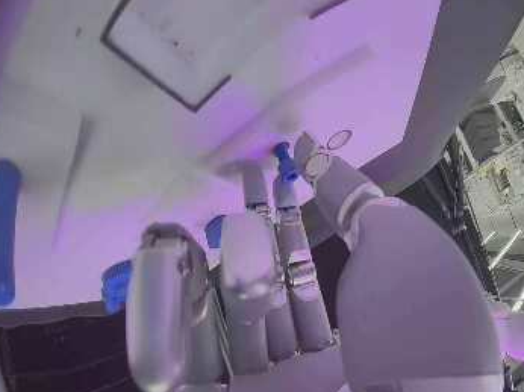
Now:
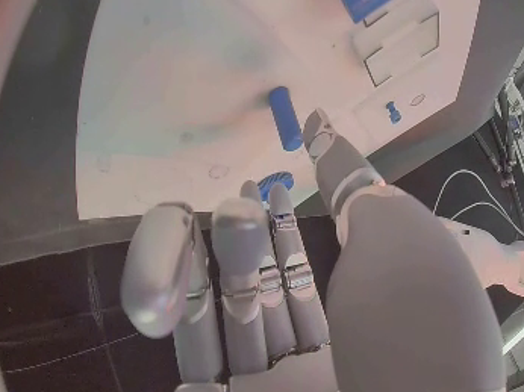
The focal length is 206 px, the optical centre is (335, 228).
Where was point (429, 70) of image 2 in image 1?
[354, 83]
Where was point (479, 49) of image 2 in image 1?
[442, 57]
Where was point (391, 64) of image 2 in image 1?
[225, 45]
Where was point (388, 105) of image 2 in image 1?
[278, 151]
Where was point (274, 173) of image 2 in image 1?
[125, 260]
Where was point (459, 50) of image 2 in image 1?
[411, 51]
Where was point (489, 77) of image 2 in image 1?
[448, 110]
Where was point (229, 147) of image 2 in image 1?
[27, 240]
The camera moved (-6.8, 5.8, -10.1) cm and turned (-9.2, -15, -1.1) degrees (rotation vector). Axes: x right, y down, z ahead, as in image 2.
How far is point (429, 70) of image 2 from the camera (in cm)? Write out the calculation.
Same point in image 1: (354, 83)
Lens distortion: too large to triangulate
Depth ≈ 19.8 cm
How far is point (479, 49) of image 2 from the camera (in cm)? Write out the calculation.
Same point in image 1: (442, 57)
Lens distortion: too large to triangulate
Depth ≈ 18.8 cm
